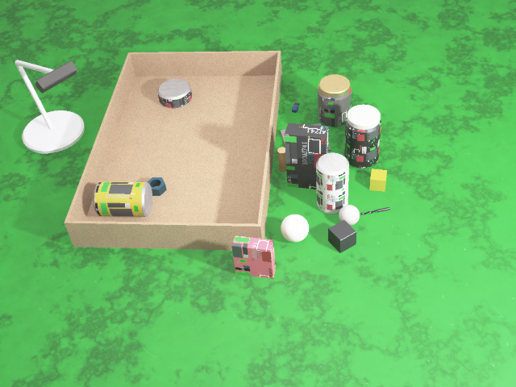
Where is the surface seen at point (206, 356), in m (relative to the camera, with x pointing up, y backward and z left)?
(-0.294, -1.257, 0.092)

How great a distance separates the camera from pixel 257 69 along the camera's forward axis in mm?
1824

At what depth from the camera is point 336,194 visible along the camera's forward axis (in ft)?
4.70

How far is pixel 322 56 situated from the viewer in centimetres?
188.1

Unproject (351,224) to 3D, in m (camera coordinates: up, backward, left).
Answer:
(-0.064, -1.433, -0.191)

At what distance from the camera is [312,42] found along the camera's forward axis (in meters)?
1.93

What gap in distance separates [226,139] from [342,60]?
0.42 metres

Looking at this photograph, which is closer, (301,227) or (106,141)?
(301,227)

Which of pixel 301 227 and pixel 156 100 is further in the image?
pixel 156 100

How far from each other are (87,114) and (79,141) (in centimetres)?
10.2

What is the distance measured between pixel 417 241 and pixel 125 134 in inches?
29.60

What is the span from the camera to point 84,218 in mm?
1507

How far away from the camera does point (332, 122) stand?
65.24 inches

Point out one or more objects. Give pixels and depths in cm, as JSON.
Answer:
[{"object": "box", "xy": [254, 256], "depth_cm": 133.1}]

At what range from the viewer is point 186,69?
6.051ft

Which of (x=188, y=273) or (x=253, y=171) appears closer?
(x=188, y=273)

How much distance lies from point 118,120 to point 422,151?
2.425ft

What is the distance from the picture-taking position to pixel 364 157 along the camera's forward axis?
153.8 centimetres
